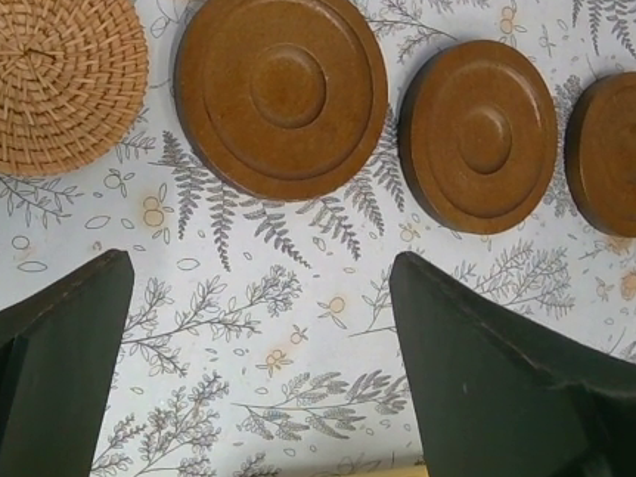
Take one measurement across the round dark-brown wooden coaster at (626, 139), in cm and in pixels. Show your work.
Physical size ≈ 10.7 cm
Edges: (625, 73), (625, 237)
Size in the image = 237 - 73 = 164 px
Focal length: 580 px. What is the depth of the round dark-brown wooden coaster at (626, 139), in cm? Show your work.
Distance = focal length · physical size / size in the image = 580 · 10.7 / 164 = 37.8 cm
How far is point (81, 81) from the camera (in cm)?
23.7
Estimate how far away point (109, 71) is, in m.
0.241
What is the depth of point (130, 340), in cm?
25.4
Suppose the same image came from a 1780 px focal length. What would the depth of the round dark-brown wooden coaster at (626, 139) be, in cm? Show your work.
Distance = focal length · physical size / size in the image = 1780 · 10.7 / 164 = 116.1 cm
